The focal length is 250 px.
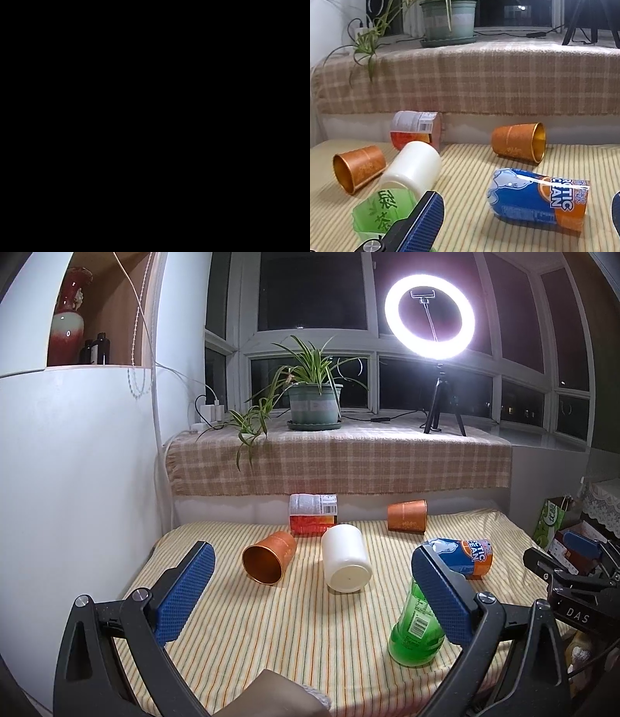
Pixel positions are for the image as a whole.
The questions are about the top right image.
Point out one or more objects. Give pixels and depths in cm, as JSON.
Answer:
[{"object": "white cup", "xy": [412, 167], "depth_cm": 34.8}, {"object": "orange cup", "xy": [358, 168], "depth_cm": 39.3}]

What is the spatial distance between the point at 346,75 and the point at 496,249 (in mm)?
516

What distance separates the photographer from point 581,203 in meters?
0.249

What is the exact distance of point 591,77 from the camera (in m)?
0.427

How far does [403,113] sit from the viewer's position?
0.502m

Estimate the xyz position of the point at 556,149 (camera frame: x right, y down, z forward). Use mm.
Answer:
(175, 45, 468)

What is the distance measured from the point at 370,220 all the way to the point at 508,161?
0.298 metres

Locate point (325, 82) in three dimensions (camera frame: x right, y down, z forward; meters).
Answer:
(-0.380, -0.110, 0.600)

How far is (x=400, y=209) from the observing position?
215 millimetres

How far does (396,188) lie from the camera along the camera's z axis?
0.327m

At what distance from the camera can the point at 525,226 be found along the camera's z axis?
29.9 cm

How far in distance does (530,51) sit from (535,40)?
14.1 cm

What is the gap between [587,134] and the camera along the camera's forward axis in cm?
47.4

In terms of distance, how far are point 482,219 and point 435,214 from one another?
9.14 inches

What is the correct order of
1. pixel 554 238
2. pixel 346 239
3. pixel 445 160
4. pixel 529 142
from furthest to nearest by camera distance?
pixel 445 160 > pixel 529 142 > pixel 346 239 > pixel 554 238

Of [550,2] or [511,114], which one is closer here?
[511,114]

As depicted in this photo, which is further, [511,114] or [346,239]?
[511,114]

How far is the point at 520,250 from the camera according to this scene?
26.6cm
